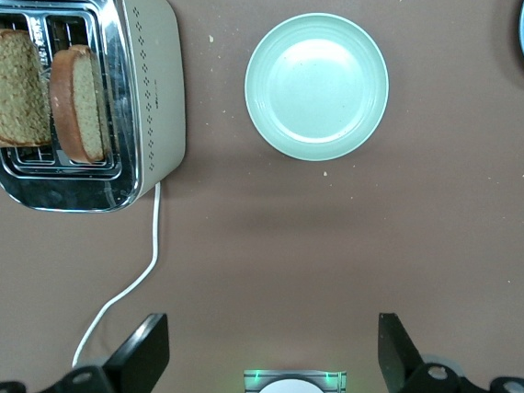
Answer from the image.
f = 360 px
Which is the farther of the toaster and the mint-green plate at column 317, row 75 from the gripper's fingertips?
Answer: The mint-green plate.
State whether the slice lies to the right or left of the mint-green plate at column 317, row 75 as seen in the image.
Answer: Left.
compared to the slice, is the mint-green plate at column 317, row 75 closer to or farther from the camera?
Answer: Farther.
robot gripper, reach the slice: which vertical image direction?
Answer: Up.
